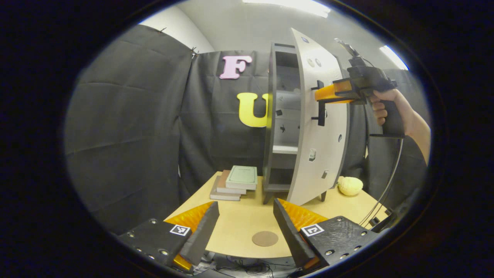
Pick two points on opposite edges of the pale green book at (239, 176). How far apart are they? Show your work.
Actual size: about 17.4 cm
Opposite edges: (228, 176), (257, 178)
Size in pixels = sqrt((257 - 228)^2 + (178 - 176)^2) = 29 px
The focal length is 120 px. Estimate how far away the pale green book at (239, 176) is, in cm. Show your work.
Distance = focal length * actual size / size in pixels = 120 * 17.4 / 29 = 72.0 cm
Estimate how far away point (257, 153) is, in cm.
97.7
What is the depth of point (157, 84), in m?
0.66
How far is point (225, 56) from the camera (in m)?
0.94
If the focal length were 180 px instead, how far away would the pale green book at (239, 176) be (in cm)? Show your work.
Distance = focal length * actual size / size in pixels = 180 * 17.4 / 29 = 108.0 cm
